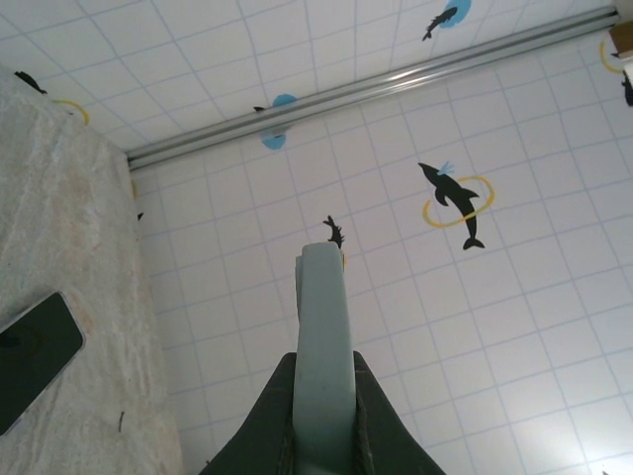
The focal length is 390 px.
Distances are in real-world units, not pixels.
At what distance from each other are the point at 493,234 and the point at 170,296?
598mm

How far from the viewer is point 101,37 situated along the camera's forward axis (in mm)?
479

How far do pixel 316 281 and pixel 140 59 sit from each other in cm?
56.1

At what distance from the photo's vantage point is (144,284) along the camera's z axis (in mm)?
633

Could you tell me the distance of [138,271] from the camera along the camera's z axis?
2.054 feet

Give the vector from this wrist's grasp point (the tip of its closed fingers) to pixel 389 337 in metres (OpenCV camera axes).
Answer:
(0.127, 0.139, 0.581)

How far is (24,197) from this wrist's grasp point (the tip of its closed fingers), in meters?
0.467

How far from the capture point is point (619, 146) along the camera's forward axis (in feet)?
2.292

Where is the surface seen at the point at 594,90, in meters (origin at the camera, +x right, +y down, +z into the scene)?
(0.524, -0.279, 0.718)

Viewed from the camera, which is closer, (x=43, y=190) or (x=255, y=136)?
(x=43, y=190)

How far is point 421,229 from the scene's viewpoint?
704mm

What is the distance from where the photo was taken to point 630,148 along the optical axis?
2.285 ft

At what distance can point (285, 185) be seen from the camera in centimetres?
73.7

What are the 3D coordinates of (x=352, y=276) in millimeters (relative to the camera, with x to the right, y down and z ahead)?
(67, 67, 699)

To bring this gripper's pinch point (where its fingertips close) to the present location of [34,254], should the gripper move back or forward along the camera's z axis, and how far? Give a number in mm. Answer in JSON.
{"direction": "forward", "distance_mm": 317}

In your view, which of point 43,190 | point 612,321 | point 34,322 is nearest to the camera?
point 34,322

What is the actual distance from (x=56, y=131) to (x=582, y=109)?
2.862ft

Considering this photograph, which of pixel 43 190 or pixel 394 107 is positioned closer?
pixel 43 190

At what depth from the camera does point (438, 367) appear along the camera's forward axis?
0.662 m

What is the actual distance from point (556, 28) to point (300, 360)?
883 millimetres

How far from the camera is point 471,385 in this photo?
2.144 feet

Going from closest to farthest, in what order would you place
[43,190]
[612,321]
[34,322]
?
[34,322] → [43,190] → [612,321]

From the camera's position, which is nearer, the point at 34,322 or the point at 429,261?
the point at 34,322

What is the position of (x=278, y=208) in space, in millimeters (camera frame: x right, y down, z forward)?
(-70, -58, 731)

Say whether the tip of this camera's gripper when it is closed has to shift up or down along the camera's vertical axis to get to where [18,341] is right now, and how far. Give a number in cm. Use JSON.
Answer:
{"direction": "down", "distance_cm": 6.0}

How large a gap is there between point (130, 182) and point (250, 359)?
14.94 inches

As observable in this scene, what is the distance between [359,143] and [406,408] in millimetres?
481
